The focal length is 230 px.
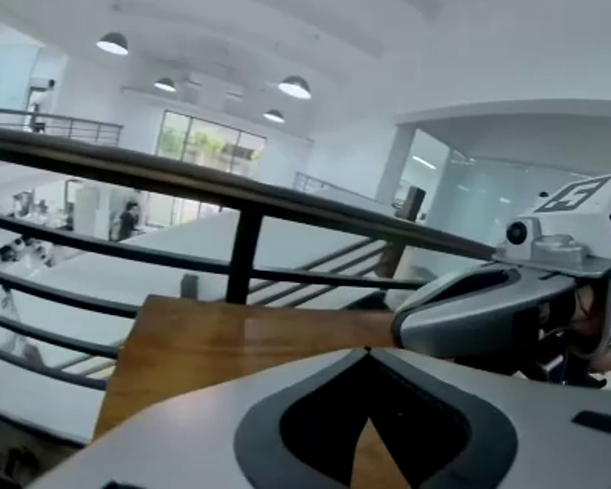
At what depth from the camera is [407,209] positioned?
229.1 cm

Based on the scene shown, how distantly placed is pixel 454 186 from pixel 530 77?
8.835 feet

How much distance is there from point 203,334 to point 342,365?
1.603 ft

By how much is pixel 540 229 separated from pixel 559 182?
3589mm

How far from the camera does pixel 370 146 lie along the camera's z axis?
11.088 feet

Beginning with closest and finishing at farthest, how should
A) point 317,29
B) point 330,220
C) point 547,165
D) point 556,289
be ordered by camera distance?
point 556,289 → point 330,220 → point 547,165 → point 317,29

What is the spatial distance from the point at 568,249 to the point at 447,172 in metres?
4.29

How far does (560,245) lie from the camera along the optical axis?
0.290 ft

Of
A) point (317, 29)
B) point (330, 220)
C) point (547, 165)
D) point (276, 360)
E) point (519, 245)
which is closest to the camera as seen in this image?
point (519, 245)

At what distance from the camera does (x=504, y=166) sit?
2599 mm

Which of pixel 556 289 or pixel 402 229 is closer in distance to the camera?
pixel 556 289

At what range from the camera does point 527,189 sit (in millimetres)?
2259

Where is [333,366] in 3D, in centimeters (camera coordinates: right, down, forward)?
(1.0, 5.0, 8.9)

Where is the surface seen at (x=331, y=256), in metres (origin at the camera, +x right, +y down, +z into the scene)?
(0.260, 0.119, 2.348)

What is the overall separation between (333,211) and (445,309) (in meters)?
0.52

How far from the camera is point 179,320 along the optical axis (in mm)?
508

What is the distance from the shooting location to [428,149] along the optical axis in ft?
10.92

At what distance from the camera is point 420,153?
334.1 cm

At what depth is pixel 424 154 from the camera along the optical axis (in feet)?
11.03

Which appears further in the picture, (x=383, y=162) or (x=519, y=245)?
(x=383, y=162)

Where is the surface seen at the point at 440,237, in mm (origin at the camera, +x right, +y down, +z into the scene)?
(491, -23, 751)

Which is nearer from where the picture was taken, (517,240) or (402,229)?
(517,240)

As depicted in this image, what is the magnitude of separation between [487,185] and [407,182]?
4.426 ft
